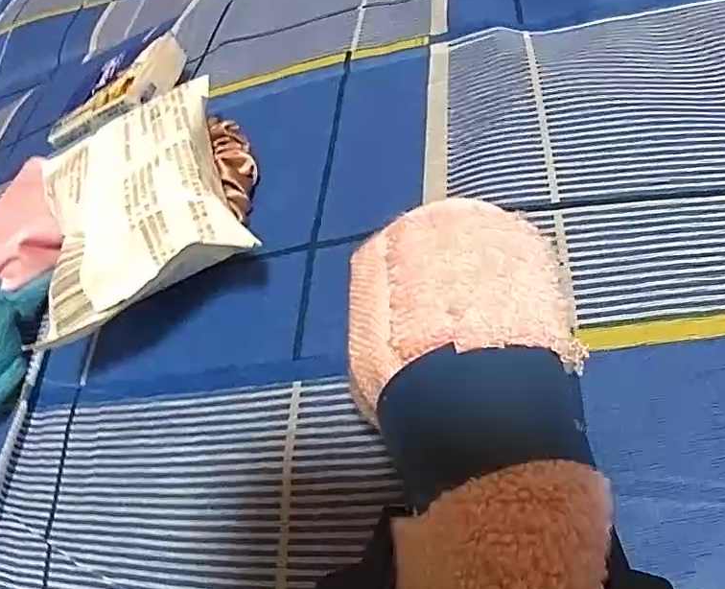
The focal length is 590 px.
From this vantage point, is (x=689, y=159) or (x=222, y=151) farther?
(x=222, y=151)

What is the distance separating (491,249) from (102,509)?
146 mm

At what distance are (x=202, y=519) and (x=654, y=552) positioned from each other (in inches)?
4.75

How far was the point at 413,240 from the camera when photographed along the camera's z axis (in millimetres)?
132

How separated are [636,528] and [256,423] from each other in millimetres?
108

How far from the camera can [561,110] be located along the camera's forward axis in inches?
7.75

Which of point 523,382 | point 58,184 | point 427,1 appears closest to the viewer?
point 523,382

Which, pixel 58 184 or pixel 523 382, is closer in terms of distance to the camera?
pixel 523 382

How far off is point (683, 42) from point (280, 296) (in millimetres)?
182

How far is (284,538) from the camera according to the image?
0.473 ft

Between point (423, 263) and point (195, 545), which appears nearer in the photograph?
point (423, 263)

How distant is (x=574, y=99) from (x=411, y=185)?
6.8cm

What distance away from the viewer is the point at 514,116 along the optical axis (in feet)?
0.666

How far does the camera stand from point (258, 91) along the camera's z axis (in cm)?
26.9

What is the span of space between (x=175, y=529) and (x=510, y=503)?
111mm

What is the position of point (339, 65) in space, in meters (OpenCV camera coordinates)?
(-0.014, -0.105, 0.259)

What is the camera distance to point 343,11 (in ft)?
0.954

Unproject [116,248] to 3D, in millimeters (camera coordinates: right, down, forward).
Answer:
(-78, -16, 174)

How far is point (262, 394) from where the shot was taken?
0.173 metres

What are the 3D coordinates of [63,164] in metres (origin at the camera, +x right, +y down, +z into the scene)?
(-0.129, -0.057, 0.225)

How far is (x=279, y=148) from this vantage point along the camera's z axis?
0.781 feet

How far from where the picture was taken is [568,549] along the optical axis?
83 mm

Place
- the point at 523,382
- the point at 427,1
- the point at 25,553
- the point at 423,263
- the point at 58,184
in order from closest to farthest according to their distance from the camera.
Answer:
the point at 523,382
the point at 423,263
the point at 25,553
the point at 58,184
the point at 427,1
